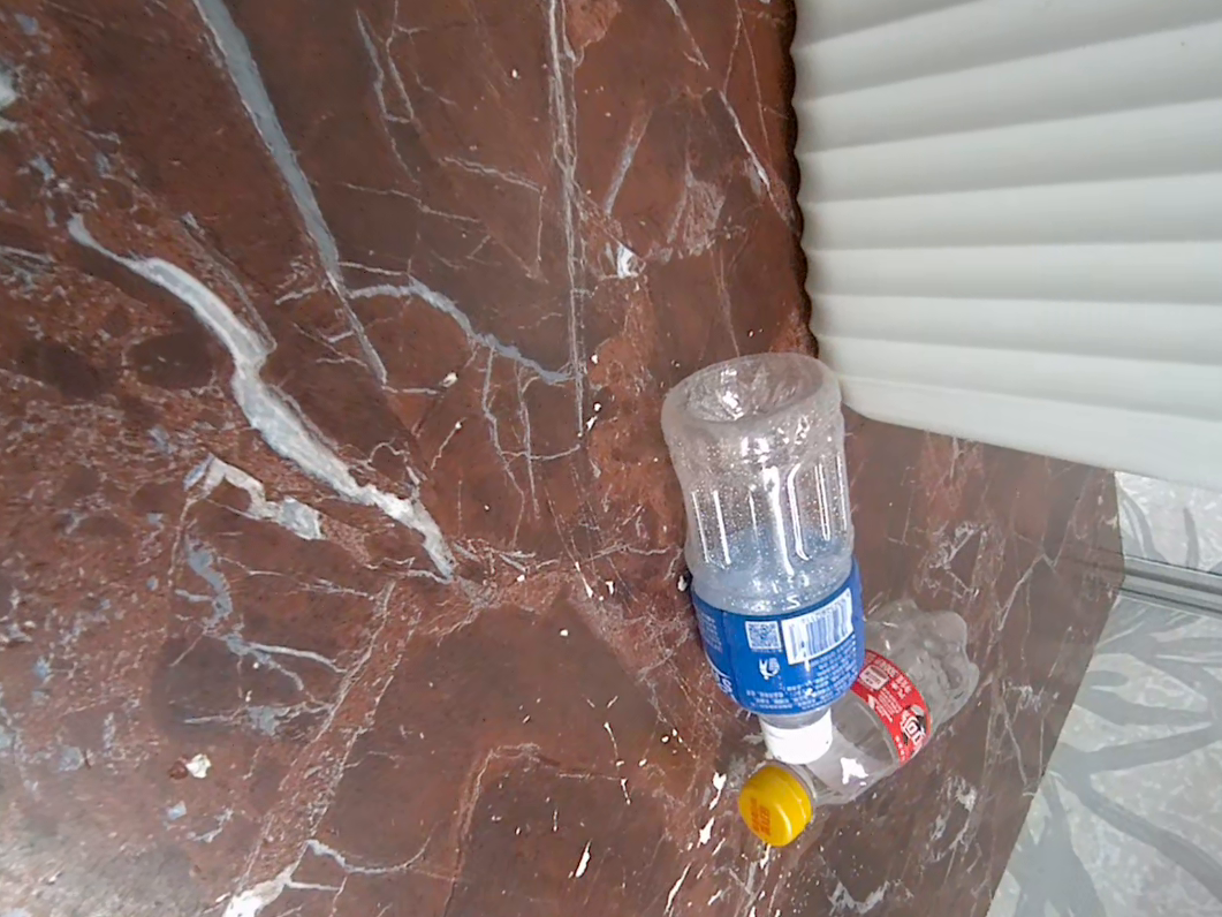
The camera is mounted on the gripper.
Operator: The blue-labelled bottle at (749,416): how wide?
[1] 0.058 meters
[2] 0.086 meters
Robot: [1]
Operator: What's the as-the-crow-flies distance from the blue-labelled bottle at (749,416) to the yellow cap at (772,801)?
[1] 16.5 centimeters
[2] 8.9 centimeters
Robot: [1]
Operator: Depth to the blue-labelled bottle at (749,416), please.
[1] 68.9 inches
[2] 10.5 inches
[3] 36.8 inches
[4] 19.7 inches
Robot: [2]
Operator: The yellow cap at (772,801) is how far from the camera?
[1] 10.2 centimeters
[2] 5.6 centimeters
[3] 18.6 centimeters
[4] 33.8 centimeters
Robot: [4]
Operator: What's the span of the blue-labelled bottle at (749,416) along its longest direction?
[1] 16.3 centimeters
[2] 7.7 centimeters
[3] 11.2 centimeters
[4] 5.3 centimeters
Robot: [1]
